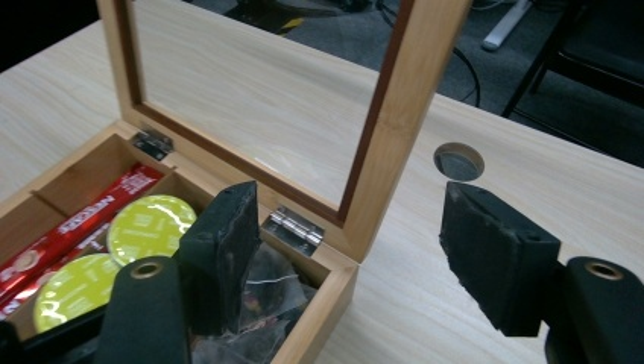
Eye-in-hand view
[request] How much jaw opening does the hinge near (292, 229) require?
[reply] Probably around 1.9 centimetres.
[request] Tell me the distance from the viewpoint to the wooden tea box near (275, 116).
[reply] It's 19.6 centimetres away.
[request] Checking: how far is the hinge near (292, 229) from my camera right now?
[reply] Around 21.2 centimetres.
